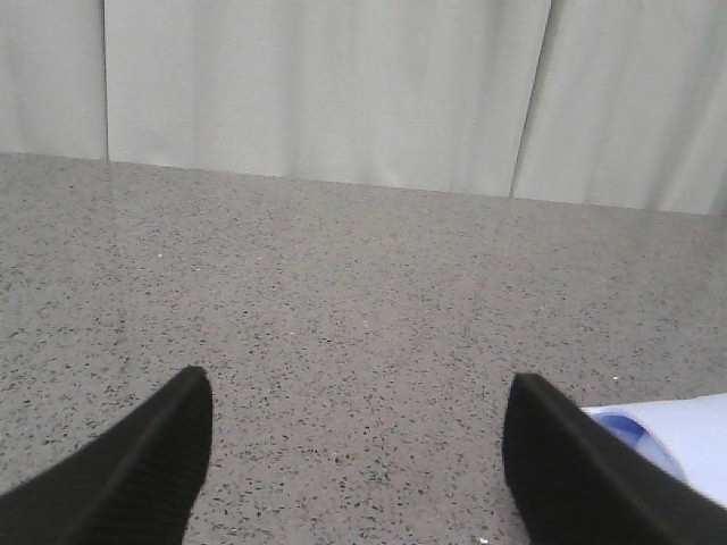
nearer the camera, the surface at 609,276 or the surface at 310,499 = The surface at 310,499
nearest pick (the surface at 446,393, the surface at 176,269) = The surface at 446,393
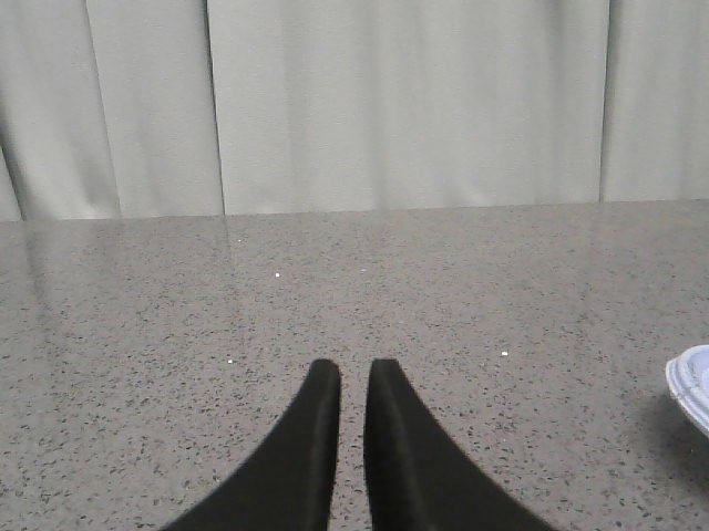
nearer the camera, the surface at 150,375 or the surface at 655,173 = The surface at 150,375
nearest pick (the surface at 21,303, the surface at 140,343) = The surface at 140,343
